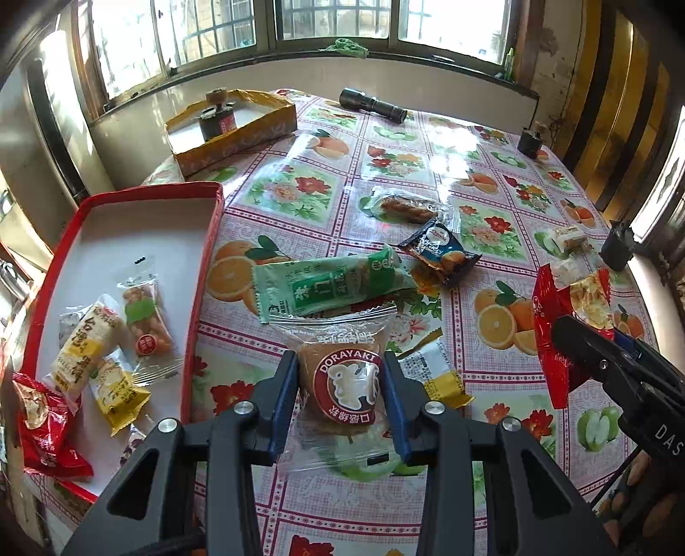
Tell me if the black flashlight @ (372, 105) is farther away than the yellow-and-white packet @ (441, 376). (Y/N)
Y.

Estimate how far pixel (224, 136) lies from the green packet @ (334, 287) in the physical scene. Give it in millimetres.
Close to 247 millimetres.

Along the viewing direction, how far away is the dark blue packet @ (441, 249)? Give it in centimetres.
23.4 centimetres, roughly.

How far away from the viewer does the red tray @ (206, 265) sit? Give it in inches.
Roughly 7.2 inches from the viewpoint.

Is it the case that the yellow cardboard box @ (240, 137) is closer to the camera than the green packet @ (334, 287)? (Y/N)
N.

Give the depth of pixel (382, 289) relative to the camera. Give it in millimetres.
Depth: 216 millimetres.

